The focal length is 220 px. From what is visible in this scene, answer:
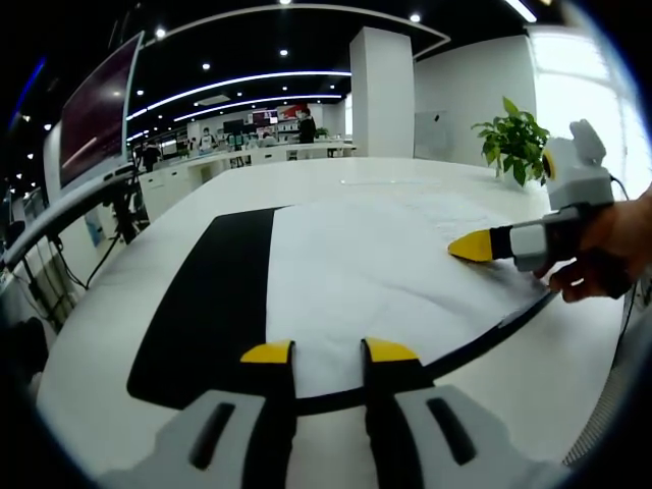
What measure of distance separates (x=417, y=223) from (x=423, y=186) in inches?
10.75

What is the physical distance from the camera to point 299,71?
3.74 m

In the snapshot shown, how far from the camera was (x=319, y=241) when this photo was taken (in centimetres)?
23.6

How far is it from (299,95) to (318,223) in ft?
22.61

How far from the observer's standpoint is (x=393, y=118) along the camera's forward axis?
245.4cm

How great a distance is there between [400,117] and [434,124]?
28.95 inches

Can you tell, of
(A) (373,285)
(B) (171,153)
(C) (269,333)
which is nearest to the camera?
(C) (269,333)

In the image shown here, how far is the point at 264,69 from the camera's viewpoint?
11.497ft

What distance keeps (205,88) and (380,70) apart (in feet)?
13.10

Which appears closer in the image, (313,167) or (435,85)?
(313,167)

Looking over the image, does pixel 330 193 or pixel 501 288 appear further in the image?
pixel 330 193

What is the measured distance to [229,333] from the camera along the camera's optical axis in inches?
5.09

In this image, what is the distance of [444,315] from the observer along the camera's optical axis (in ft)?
0.42

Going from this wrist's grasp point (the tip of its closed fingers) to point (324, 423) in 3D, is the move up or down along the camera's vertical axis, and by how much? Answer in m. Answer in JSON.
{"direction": "down", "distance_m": 0.030}

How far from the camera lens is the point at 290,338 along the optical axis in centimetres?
12.6

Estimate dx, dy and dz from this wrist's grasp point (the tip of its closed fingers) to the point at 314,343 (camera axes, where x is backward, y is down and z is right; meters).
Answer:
(-0.007, 0.003, -0.012)

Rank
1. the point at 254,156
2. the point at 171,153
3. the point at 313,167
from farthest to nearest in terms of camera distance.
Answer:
the point at 171,153, the point at 254,156, the point at 313,167

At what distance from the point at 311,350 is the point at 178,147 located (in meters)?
6.82

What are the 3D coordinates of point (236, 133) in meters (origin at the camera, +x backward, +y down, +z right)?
(-4.475, -2.742, -2.277)

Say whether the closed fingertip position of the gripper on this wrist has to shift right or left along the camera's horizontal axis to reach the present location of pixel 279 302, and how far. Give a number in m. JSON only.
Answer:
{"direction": "left", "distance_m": 0.041}

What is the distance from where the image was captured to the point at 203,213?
14.32 inches

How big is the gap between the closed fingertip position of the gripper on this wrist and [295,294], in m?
0.06

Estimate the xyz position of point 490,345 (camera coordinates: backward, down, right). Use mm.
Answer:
(-104, 70, 112)

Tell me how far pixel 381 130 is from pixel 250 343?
2.95 m

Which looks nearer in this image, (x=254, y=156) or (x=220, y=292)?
(x=220, y=292)

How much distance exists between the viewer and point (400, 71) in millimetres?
2100

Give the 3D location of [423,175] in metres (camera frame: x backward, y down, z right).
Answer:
(-0.614, -0.219, 0.302)
